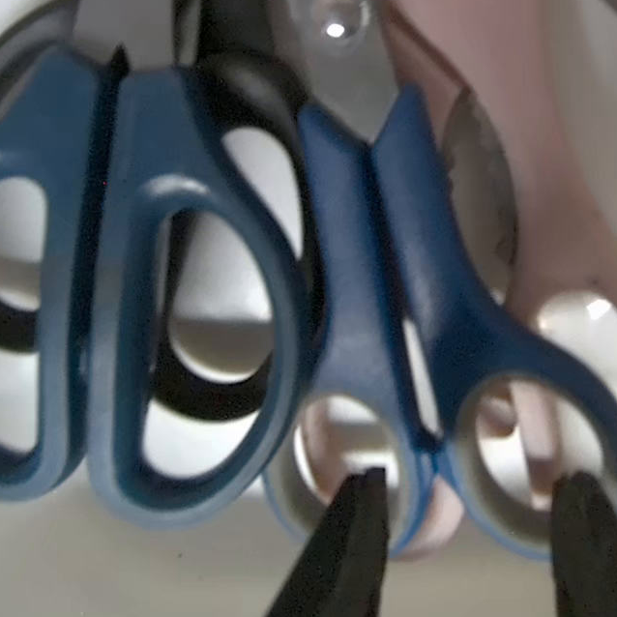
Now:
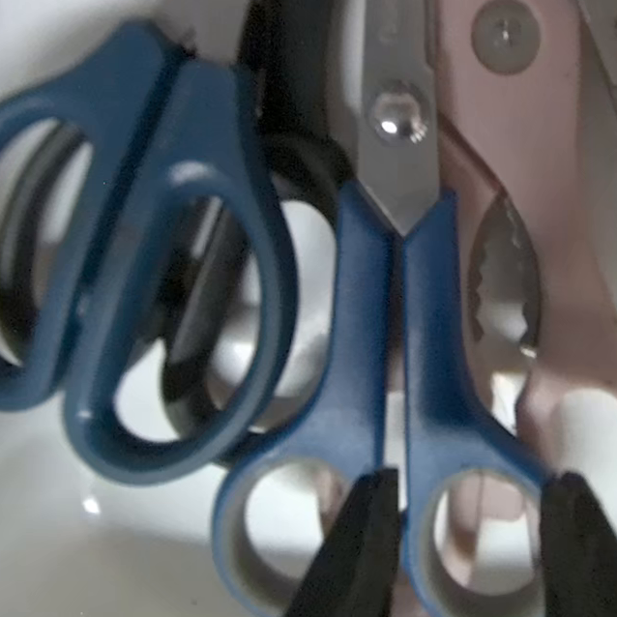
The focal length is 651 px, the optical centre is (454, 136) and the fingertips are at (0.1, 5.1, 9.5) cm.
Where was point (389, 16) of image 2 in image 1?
out of view
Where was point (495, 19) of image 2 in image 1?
out of view
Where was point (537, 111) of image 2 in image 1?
out of view
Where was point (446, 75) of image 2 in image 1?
out of view
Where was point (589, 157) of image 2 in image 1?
[552, 30]
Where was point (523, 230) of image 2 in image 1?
[491, 128]
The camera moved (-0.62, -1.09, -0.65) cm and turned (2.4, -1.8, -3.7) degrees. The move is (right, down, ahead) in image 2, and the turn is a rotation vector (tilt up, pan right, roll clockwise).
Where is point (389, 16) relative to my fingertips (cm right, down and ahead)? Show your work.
Match in image 1: out of view, so can't triangulate
Depth ≈ 9.5 cm
Right of the camera ≈ -1.0 cm
Down from the camera ≈ -1.6 cm
Offset = (right, down, depth) - fingertips = (-1.0, -1.6, 9.5) - (0.1, 5.1, 9.5) = (-1.1, -6.7, 0.0) cm
If I closed now, would that point be between the fingertips? no
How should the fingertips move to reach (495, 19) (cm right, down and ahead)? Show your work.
Match in image 1: out of view, so can't triangulate
Depth ≈ 9.8 cm
Right of the camera ≈ 0.6 cm
Down from the camera ≈ -1.6 cm
Offset = (right, down, depth) - fingertips = (0.6, -1.6, 9.8) - (0.1, 5.1, 9.5) = (0.5, -6.7, 0.3) cm
If I closed now, would that point be between the fingertips? no
